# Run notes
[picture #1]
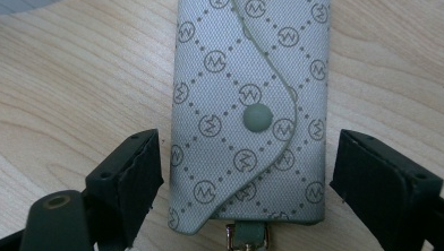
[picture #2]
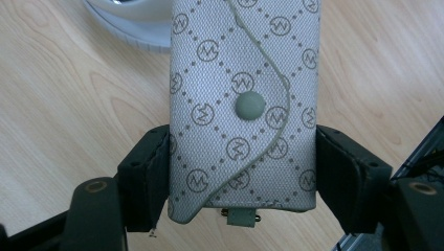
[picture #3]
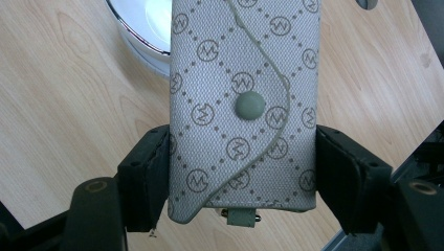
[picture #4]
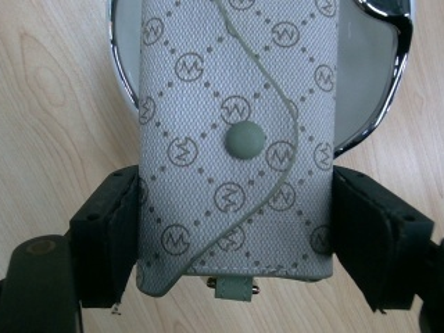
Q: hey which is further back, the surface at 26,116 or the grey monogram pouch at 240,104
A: The surface at 26,116.
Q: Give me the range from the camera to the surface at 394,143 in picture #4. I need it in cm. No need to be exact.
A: 28 cm.
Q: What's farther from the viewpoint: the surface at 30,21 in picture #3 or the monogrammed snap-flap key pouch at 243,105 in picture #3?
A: The surface at 30,21 in picture #3.
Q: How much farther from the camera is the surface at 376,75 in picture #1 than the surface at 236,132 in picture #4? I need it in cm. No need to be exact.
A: 3 cm.
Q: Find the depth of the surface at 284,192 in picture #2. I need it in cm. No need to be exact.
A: 9 cm.
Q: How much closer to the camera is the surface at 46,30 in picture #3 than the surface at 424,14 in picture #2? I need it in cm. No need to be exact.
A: 8 cm.
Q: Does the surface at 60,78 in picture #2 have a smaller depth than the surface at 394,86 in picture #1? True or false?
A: False.
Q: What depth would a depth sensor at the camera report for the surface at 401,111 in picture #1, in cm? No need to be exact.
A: 11 cm.
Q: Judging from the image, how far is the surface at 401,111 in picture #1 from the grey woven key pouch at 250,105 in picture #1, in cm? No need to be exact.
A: 8 cm.
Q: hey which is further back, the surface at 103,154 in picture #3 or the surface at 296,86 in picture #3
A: The surface at 103,154 in picture #3.
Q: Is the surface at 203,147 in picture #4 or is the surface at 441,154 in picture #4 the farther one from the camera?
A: The surface at 441,154 in picture #4.
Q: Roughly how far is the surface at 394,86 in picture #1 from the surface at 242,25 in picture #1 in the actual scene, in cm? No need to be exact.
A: 8 cm.
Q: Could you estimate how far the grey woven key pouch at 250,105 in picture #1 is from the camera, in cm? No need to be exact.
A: 9 cm.
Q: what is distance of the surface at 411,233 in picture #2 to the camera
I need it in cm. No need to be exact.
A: 5 cm.
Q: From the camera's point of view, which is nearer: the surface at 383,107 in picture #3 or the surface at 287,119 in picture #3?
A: The surface at 287,119 in picture #3.
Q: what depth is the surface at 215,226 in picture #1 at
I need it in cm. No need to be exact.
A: 11 cm.
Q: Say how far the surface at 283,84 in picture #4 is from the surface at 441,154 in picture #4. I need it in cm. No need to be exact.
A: 30 cm.
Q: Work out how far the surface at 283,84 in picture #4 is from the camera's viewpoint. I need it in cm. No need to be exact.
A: 8 cm.
